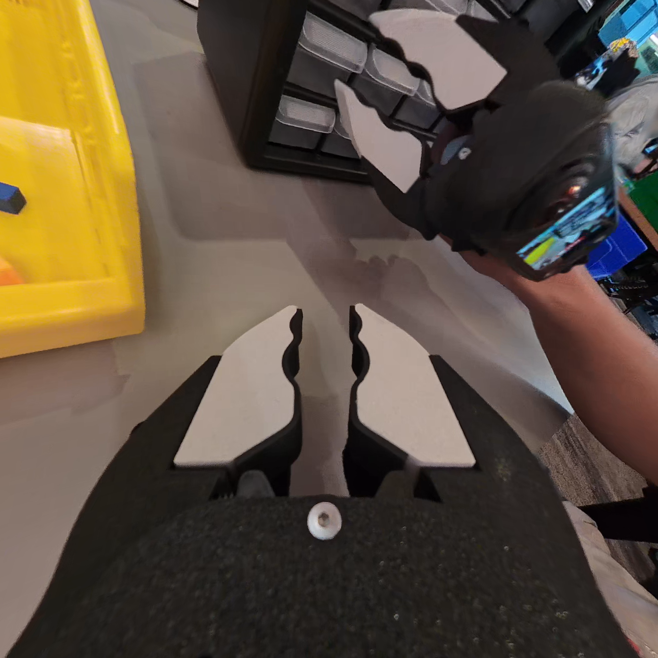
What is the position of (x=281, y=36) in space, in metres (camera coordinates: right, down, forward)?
(-0.028, -0.173, 0.163)

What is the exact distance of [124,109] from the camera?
0.205 meters

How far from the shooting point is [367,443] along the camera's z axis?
0.227 feet

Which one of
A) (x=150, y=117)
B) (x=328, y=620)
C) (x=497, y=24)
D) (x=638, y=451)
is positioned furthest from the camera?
(x=638, y=451)

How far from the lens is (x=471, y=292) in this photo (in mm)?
329

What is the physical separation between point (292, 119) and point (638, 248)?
0.552 meters

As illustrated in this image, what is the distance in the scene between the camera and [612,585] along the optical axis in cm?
25.9

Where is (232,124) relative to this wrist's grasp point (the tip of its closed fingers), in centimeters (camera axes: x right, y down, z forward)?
(-8.1, -16.3, 9.0)

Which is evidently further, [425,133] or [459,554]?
[425,133]

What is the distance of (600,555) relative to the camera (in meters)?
0.287

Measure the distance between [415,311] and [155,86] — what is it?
0.965 ft

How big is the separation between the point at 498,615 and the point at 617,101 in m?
2.181

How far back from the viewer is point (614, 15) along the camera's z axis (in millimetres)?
3313

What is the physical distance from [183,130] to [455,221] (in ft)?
0.740

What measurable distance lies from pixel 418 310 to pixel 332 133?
17.9 cm

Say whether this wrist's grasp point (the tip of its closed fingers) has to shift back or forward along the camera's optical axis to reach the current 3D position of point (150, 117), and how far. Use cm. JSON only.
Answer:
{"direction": "forward", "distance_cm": 7.1}

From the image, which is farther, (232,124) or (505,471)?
(232,124)

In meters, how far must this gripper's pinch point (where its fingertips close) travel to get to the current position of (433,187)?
0.093

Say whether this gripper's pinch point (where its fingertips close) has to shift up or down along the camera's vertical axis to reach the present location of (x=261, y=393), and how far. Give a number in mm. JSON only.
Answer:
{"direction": "down", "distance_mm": 28}

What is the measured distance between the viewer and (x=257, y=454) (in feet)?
0.212

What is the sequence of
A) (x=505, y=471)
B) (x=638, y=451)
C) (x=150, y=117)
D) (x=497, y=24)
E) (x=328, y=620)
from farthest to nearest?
1. (x=638, y=451)
2. (x=150, y=117)
3. (x=497, y=24)
4. (x=505, y=471)
5. (x=328, y=620)

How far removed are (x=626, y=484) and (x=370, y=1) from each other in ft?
8.111

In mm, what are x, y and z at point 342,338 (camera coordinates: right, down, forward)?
(10, 7, 212)

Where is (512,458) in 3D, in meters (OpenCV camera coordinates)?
(0.042, 0.030, 0.063)

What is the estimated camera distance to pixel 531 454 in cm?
6.4

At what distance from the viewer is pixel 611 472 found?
157.8 centimetres

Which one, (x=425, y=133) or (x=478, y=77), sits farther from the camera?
(x=425, y=133)
